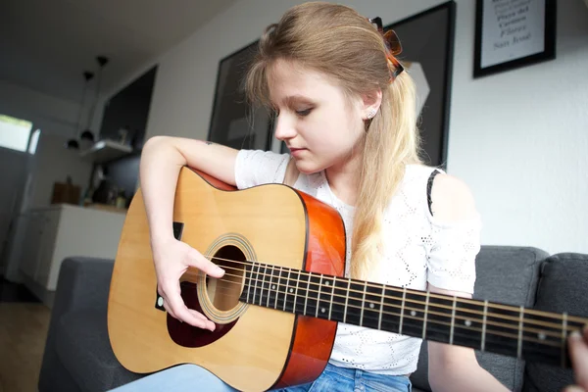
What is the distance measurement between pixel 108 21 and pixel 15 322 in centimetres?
269

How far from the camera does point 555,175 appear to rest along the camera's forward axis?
1.16 metres

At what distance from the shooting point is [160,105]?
3.71 m

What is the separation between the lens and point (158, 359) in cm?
85

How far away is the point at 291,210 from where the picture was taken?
721mm

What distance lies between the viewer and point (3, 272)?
15.8 feet

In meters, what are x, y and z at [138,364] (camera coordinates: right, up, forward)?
(-0.37, -0.40, 0.90)

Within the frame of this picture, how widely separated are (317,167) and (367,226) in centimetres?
16

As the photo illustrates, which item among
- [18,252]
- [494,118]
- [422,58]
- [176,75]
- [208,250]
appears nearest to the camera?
[208,250]

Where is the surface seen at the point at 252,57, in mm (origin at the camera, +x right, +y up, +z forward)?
(-111, 371, 1020)

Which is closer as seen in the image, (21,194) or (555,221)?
(555,221)

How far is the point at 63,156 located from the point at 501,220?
5115 millimetres

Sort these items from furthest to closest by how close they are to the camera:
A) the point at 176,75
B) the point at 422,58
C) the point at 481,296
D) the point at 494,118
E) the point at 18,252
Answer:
the point at 18,252, the point at 176,75, the point at 422,58, the point at 494,118, the point at 481,296

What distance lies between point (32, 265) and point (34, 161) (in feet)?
5.92

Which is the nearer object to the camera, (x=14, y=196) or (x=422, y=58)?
(x=422, y=58)

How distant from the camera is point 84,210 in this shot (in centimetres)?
335

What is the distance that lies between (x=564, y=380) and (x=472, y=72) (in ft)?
3.46

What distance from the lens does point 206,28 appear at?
335cm

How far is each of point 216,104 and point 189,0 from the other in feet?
3.24

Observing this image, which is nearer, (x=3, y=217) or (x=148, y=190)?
(x=148, y=190)

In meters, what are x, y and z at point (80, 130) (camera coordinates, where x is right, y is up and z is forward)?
(-3.38, 1.03, 6.05)

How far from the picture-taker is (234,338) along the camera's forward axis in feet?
2.30

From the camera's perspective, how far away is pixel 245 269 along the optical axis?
2.42 ft
